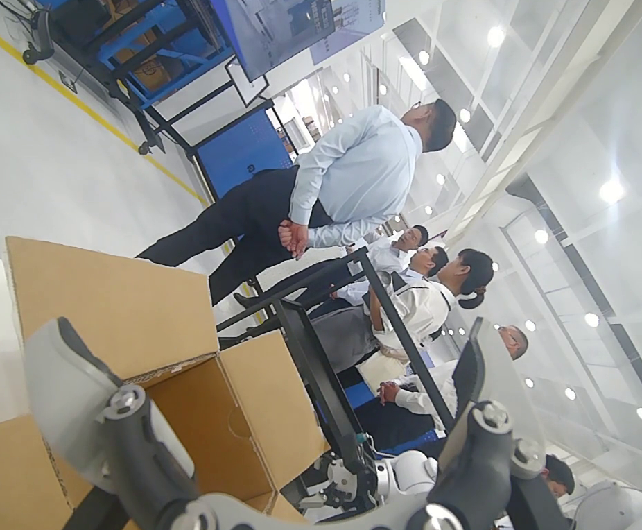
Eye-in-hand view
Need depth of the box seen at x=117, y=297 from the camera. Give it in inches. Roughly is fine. 12 in
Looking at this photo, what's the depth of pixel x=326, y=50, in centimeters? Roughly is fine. 350 cm
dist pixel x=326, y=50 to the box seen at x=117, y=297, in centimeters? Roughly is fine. 386 cm
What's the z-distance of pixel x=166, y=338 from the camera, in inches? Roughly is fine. 14 in
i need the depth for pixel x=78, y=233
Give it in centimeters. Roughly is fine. 148 cm
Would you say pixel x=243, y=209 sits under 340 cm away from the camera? Yes
